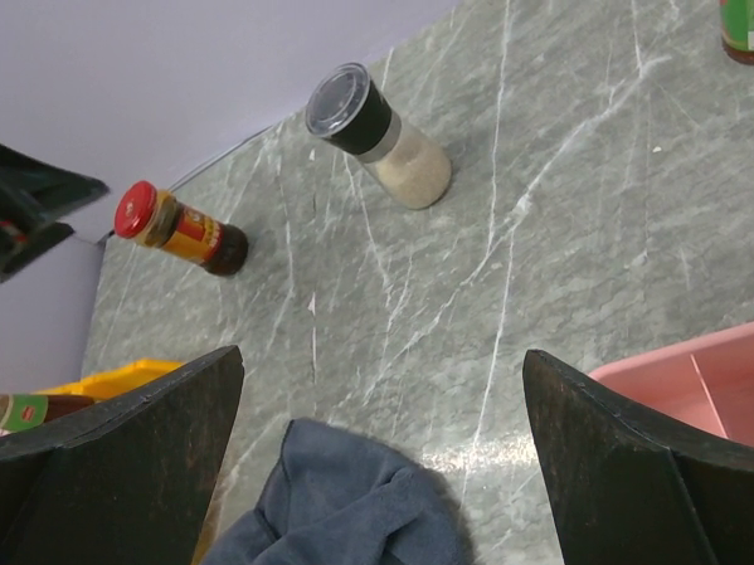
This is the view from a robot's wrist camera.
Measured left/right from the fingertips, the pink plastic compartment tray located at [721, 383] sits 18.4cm to the right.
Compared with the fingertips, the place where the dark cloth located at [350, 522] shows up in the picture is lower.
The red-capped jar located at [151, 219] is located 44.8cm from the end effector's fingertips.
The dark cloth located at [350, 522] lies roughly 26.5cm from the fingertips.
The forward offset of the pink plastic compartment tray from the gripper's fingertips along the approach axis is 5.8cm.
